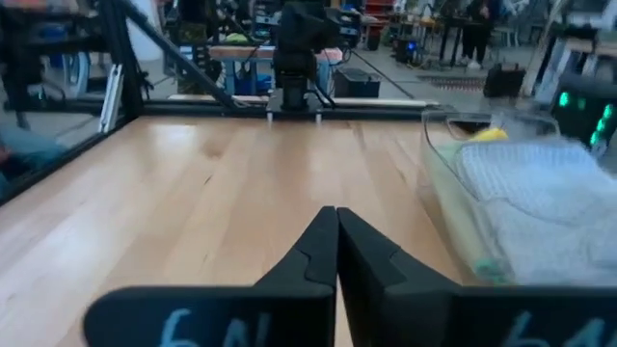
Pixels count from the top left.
Next, the distance between the surface at column 62, row 93 and the surface at column 124, row 107. Reply in plain English.

A string stretched from the surface at column 62, row 93 to the surface at column 124, row 107 would measure 16.6 cm.

Who is nearer to the camera, the surface at column 335, row 74 or the surface at column 124, row 107? Reply in plain English.

In the comparison between the surface at column 335, row 74 and the surface at column 124, row 107, the closer to the camera is the surface at column 124, row 107.

What's the distance from my viewpoint to the surface at column 473, row 251? Reply in plain English.

The distance between the camera and the surface at column 473, row 251 comes out to 28.8 cm.

So how far away from us is the surface at column 345, row 116 in this picture? Reply in plain English.

Judging by eye, the surface at column 345, row 116 is 72.1 cm from the camera.

Which one is less deep in the scene, the surface at column 62, row 93 or the surface at column 343, row 217? Reply in plain English.

Comparing the surface at column 62, row 93 with the surface at column 343, row 217, the nearer to the camera is the surface at column 343, row 217.

From the surface at column 345, row 116, how far is the surface at column 198, row 70? Reply in plain English.

In the real scene, the surface at column 345, row 116 and the surface at column 198, row 70 are separated by 34.3 cm, point to point.

